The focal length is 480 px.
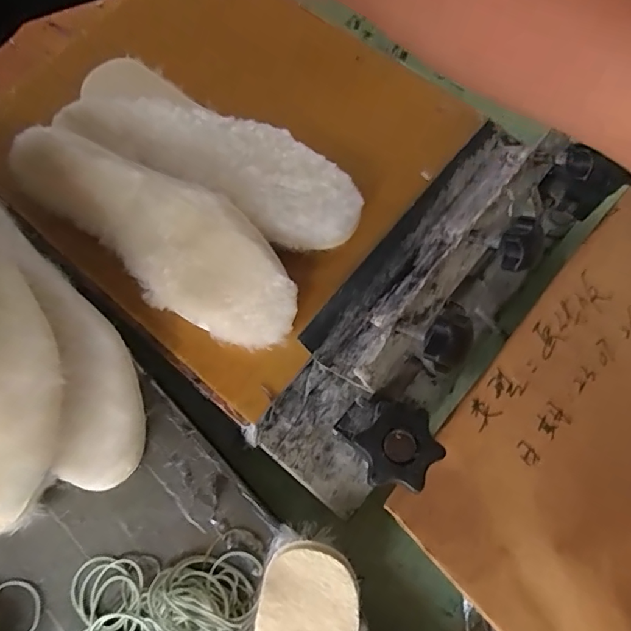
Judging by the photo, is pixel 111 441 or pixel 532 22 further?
pixel 111 441

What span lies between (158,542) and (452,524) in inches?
8.07

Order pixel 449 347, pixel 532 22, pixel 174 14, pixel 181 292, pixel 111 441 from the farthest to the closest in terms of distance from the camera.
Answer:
pixel 174 14, pixel 181 292, pixel 111 441, pixel 449 347, pixel 532 22

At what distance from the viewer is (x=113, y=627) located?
1.064 ft

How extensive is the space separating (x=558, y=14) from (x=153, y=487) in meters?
0.363

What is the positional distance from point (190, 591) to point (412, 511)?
16.2 cm

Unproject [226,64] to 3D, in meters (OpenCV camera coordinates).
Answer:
(-0.091, -0.257, 0.490)

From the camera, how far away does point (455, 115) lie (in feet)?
1.431

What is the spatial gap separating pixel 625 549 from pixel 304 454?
0.223 m

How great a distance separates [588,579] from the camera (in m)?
0.304

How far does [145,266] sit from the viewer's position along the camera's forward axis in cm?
37.7

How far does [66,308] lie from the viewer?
35.7cm

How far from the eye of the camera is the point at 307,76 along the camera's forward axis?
0.475 meters

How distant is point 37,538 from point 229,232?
26.0cm

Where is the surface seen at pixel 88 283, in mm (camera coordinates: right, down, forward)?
(-191, -27, 404)

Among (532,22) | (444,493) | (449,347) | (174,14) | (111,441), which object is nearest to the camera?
(532,22)

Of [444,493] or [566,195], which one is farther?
[566,195]

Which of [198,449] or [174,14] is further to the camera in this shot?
[174,14]

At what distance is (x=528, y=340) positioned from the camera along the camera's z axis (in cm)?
33.1

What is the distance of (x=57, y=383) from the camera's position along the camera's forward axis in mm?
329

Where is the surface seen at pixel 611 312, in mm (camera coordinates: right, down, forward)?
(222, -3, 359)

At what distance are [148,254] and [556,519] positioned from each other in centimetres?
34.4

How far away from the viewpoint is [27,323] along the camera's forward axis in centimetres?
33.4
